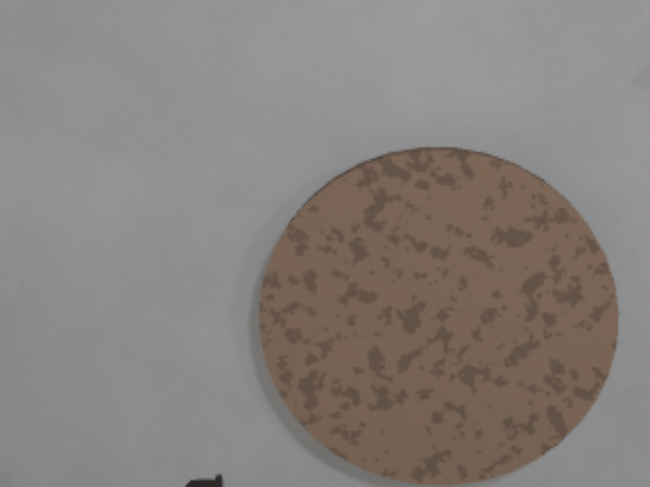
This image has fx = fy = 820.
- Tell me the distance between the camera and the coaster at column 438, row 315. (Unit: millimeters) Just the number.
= 208
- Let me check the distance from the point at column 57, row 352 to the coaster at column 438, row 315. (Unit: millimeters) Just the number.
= 102
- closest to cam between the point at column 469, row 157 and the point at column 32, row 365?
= point at column 469, row 157
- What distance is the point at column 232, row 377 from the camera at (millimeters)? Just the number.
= 225
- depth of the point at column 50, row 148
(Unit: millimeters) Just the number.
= 210
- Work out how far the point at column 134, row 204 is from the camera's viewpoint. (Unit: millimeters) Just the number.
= 212
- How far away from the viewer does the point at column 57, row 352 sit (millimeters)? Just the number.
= 228
